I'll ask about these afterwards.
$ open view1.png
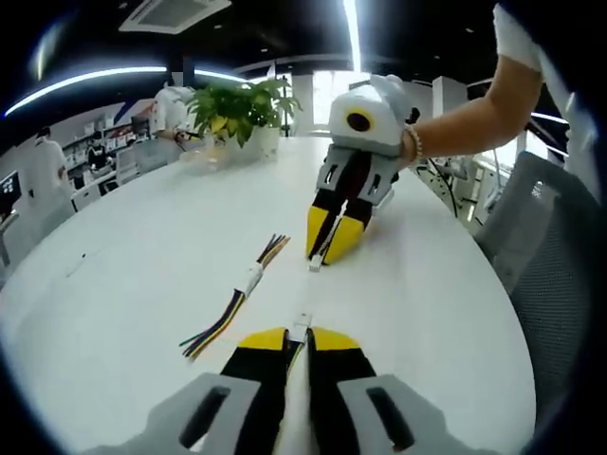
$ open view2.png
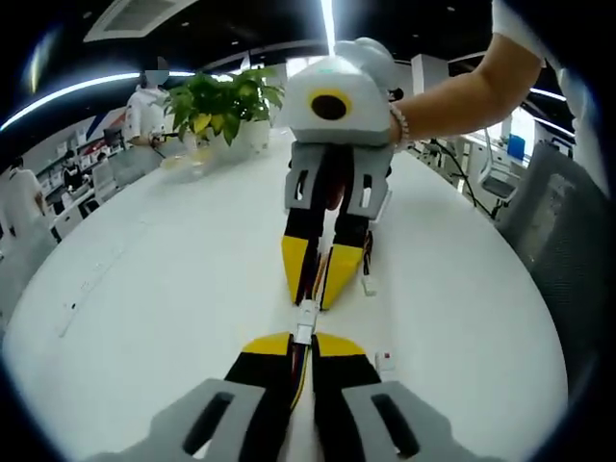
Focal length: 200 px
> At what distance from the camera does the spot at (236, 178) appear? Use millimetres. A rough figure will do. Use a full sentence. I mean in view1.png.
The photo places the spot at (236, 178) at a depth of 459 millimeters.
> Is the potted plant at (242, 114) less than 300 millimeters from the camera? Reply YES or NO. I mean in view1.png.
NO
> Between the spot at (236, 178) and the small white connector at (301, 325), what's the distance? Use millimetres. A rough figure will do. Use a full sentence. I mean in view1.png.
The real-world distance between the spot at (236, 178) and the small white connector at (301, 325) is approximately 419 millimeters.
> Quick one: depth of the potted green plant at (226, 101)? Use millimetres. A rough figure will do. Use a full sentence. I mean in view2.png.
Relative to the camera, the potted green plant at (226, 101) sits at a depth of 419 millimeters.
